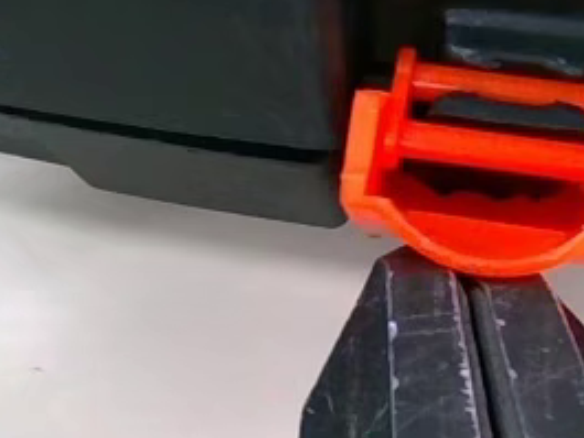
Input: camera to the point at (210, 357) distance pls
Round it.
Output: 5 inches.
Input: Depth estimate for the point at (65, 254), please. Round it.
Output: 6 inches.
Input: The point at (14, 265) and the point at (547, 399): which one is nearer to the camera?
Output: The point at (547, 399).
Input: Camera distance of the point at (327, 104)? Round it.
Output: 3 inches.
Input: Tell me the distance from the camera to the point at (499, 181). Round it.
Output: 3 inches.
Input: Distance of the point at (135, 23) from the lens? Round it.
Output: 3 inches.
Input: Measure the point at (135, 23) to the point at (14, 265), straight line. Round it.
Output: 3 inches.
